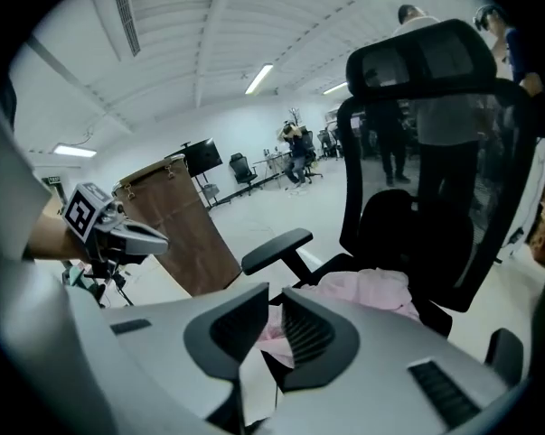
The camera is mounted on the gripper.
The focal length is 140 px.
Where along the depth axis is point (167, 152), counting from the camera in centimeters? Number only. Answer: 279
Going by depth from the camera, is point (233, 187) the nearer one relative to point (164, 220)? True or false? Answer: False.
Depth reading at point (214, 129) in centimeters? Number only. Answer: 320
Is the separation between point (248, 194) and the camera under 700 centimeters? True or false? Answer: True.
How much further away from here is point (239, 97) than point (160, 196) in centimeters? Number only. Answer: 262
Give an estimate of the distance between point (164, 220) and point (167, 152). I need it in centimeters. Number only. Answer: 346
